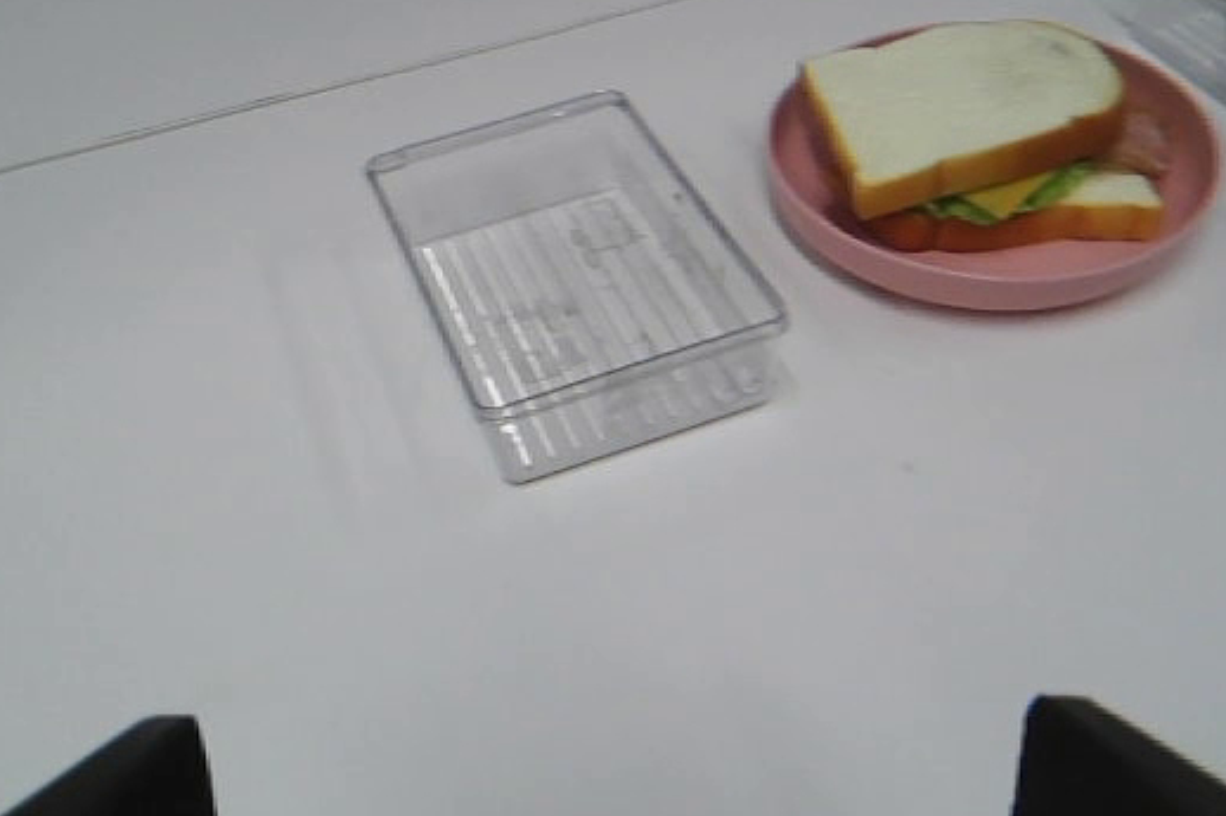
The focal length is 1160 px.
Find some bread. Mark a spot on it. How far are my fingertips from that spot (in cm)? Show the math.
Where the fingertips would meet: at (605, 787), depth: about 12.1 cm
Bread: at (955, 107), depth: about 53.0 cm
Forward = object depth - fingertip depth = 53.0 - 12.1 = 40.9 cm
Right of the fingertips: about 15.8 cm
Down from the fingertips: about -20.0 cm
Total distance = sqrt(forward^2 + right^2 + down^2) = sqrt(40.9^2 + 15.8^2 + (-20.0)^2) = 48.2 cm
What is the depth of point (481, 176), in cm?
57.5
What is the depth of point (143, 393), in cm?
52.9
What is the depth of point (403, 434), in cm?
50.1
